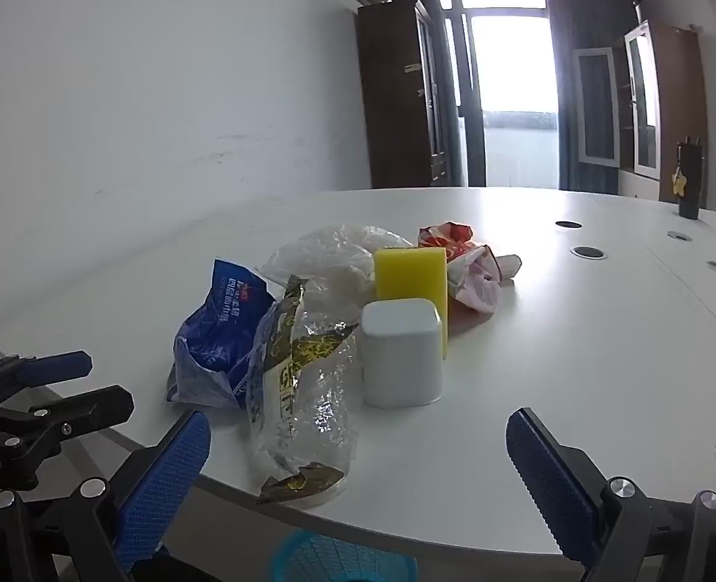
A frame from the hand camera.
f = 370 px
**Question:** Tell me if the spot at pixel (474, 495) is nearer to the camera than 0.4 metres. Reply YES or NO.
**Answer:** YES

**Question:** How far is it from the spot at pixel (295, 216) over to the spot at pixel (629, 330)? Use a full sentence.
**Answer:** The vector from the spot at pixel (295, 216) to the spot at pixel (629, 330) has a length of 0.815 metres.

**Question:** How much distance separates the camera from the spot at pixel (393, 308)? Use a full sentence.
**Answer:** The camera depth at the spot at pixel (393, 308) is 0.256 metres.

